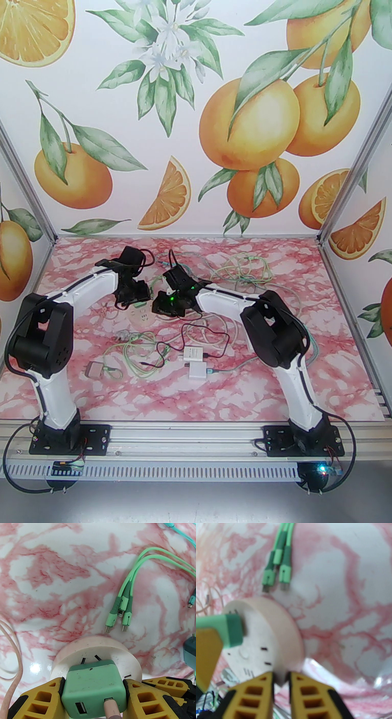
Prompt: what's the side-to-side gap from the fingers to the plug at [230, 631]
(in cm) Roughly is fine.
Response: 4 centimetres to the left.

Prompt: What does the arm have to do, in the gripper's frame, to bring its fingertips to the socket at [274, 630] in cm? Roughly is fine.
Response: 1 centimetre to the left; 4 centimetres up; 2 centimetres forward.

Prompt: Using the camera on the wrist, should the hand be nudged up or down to point right at the plug at [230, 631]?
Response: Up.

